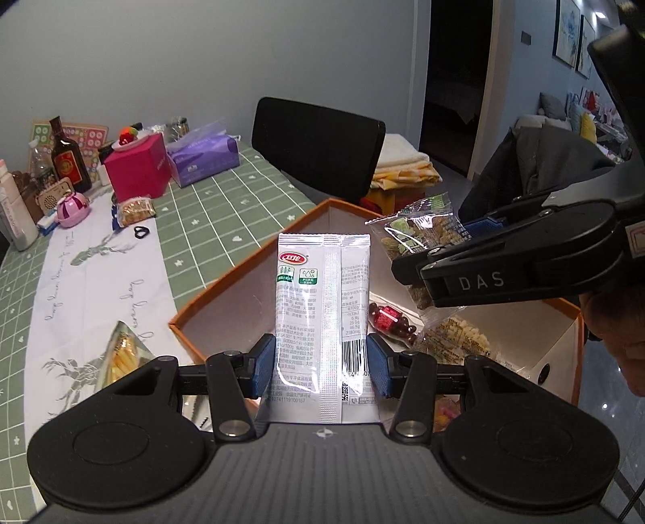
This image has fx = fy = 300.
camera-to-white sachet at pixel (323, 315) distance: 15.2 cm
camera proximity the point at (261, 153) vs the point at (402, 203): the point at (261, 153)
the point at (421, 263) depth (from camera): 15.6 cm
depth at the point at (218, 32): 62.2 cm
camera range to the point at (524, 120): 171.2 cm
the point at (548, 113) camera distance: 177.6 cm
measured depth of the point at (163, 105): 67.9 cm
